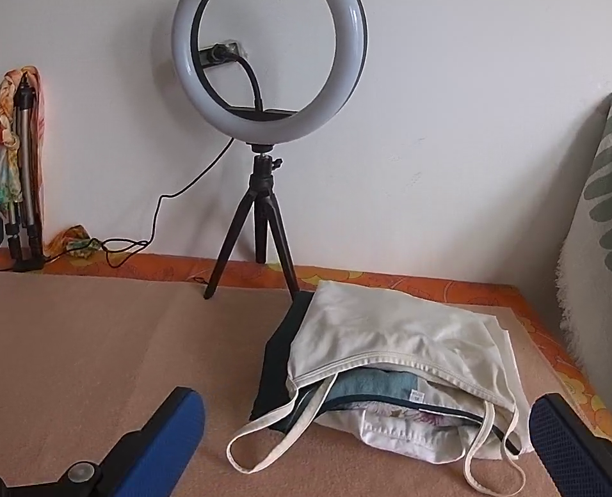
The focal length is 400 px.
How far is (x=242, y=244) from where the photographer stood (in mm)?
647

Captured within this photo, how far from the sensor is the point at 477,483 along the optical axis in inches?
11.96

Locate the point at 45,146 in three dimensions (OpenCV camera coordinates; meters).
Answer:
(-0.451, -0.177, 0.549)

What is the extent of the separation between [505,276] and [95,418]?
0.702m

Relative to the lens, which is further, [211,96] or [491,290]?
[491,290]

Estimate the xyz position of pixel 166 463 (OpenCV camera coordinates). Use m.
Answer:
(-0.036, 0.050, 0.080)

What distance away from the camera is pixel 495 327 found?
46.5 centimetres

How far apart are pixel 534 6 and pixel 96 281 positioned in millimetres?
789

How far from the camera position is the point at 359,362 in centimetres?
36.3

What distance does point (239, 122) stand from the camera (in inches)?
18.28

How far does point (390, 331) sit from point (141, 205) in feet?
1.476

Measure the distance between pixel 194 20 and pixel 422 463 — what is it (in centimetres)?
55.5

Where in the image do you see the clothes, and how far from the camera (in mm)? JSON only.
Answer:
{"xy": [393, 362], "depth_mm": 370}

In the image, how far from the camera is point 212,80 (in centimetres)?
52.0

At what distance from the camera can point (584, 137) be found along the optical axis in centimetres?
54.2

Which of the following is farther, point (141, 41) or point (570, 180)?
point (570, 180)

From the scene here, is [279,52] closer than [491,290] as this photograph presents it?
Yes

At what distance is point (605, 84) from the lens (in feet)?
1.607
